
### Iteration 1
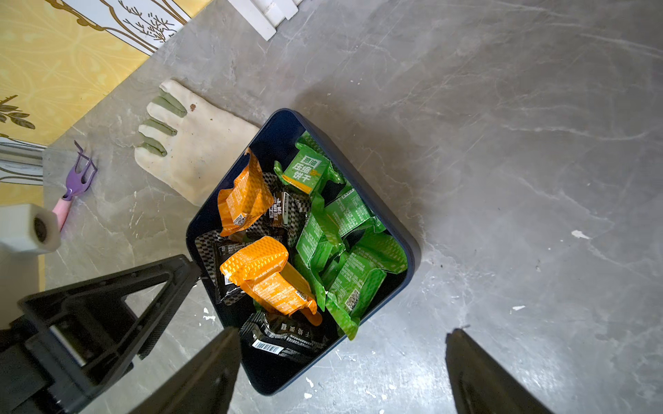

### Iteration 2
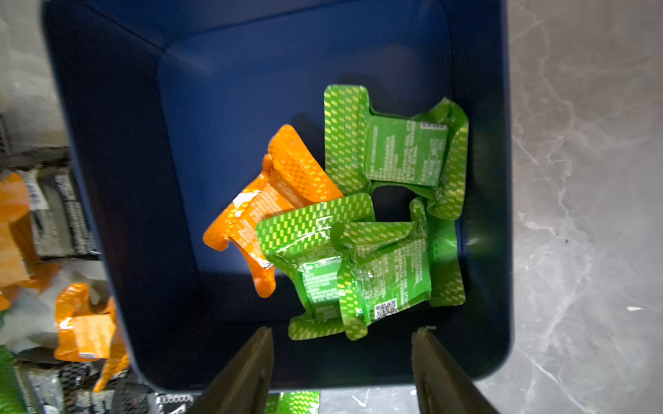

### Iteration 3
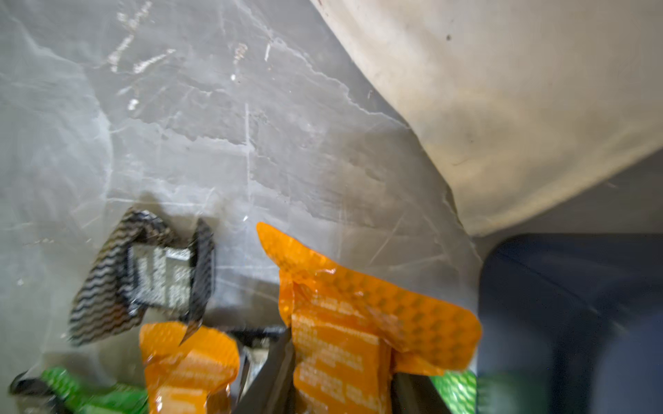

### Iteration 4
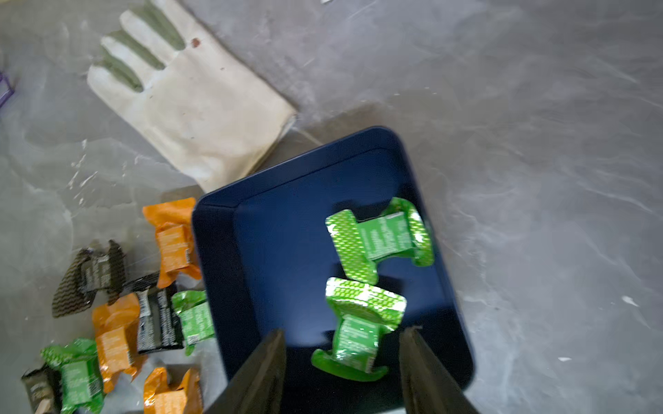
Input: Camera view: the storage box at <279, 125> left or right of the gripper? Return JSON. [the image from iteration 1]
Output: {"answer": "left"}
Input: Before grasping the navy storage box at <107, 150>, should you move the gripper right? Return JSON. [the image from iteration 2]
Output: {"answer": false}
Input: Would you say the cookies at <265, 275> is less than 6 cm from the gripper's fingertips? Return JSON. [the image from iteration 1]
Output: {"answer": false}
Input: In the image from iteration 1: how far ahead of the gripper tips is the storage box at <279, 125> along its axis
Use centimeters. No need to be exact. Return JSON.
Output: {"answer_cm": 18}
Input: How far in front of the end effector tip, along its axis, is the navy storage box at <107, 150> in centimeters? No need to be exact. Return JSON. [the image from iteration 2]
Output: {"answer_cm": 5}
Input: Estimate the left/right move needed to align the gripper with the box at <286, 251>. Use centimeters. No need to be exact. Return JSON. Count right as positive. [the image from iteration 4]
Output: {"right_cm": -5}
